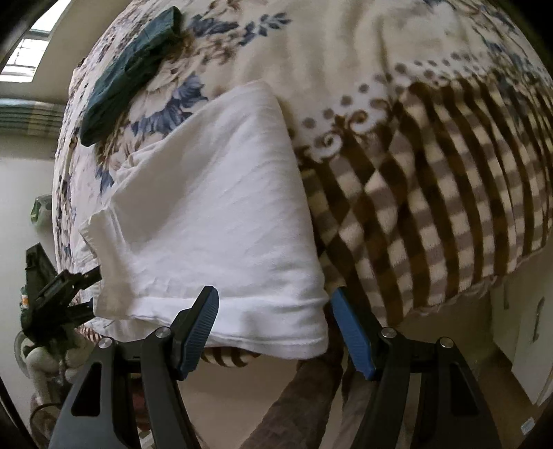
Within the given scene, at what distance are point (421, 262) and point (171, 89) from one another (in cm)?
29.4

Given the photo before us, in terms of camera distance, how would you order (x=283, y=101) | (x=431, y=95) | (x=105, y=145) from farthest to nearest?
(x=105, y=145) → (x=283, y=101) → (x=431, y=95)

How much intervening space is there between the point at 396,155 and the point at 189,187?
14.6cm

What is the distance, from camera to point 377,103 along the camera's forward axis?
0.368 ft

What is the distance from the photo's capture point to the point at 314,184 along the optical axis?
13.7 cm

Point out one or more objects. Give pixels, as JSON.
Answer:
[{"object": "floral blanket", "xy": [346, 52]}, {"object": "folded dark green garment", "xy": [127, 73]}, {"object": "window", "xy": [30, 52]}]

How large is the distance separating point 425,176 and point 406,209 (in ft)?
0.083

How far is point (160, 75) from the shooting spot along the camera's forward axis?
7.78 inches

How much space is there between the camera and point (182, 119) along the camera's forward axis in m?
0.180

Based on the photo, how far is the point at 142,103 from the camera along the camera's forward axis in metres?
0.212

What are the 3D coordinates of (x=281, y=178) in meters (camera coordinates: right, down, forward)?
(0.003, -0.031, 0.116)

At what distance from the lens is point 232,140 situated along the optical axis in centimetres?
12.8

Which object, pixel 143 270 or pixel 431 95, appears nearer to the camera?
pixel 431 95

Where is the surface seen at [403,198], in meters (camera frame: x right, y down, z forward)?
(0.076, -0.021, 0.110)

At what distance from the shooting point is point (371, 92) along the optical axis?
0.368 ft

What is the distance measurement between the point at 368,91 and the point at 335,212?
0.091m

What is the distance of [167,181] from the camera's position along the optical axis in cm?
15.3

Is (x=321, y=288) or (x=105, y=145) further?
(x=105, y=145)
